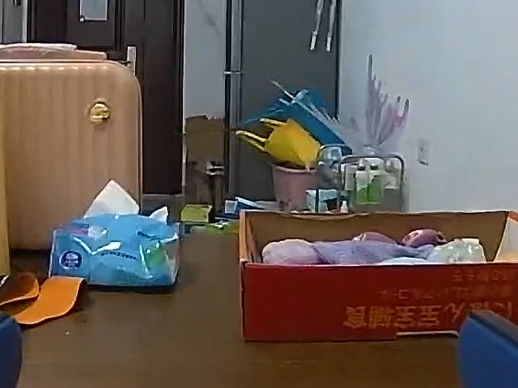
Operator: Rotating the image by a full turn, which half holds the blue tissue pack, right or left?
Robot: left
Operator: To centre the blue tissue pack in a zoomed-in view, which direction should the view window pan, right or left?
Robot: left
